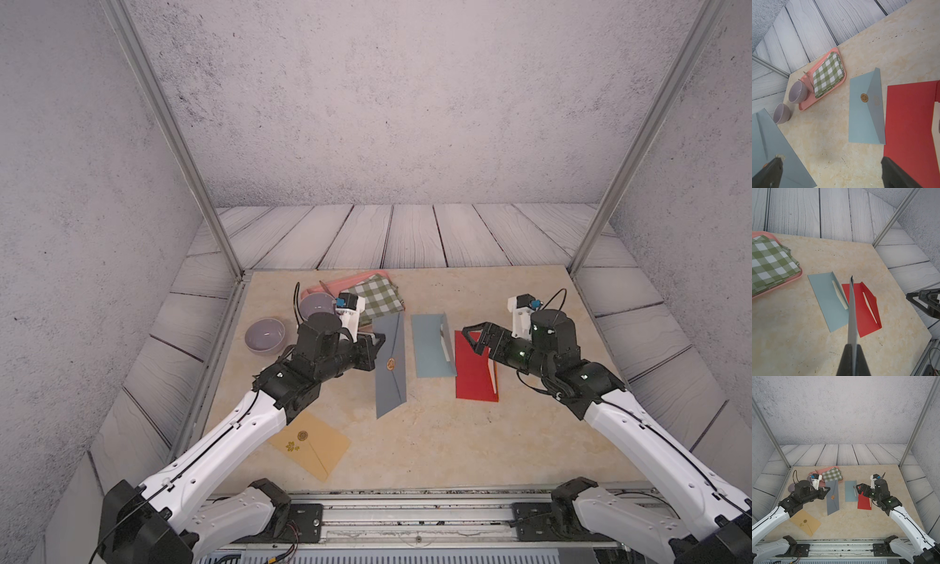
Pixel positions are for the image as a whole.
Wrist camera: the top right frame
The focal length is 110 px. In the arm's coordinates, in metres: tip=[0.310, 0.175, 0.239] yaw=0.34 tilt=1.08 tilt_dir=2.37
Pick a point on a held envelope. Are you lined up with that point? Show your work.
Held envelope: at (757, 142)
Going straight down, the gripper lands at: (892, 157)
Gap right in the image ~ -0.175 m
Gap up in the image ~ 0.022 m
Image right, in the arm's axes = (cos(yaw), sin(yaw)) = (cos(0.34), sin(0.34)) = (0.943, 0.333)
Image up, in the arm's axes = (-sin(yaw), cos(yaw)) = (-0.333, 0.943)
Move = gap right * image right + gap up * image up = -0.175 * (0.943, 0.333) + 0.022 * (-0.333, 0.943) = (-0.172, -0.038) m
Target = tip + move = (0.310, 0.175) + (-0.172, -0.038) = (0.138, 0.137) m
Length of the move = sqrt((-0.172)**2 + (-0.038)**2) = 0.176 m
Lined up (within 0.02 m)? 0.176 >= 0.02, so no
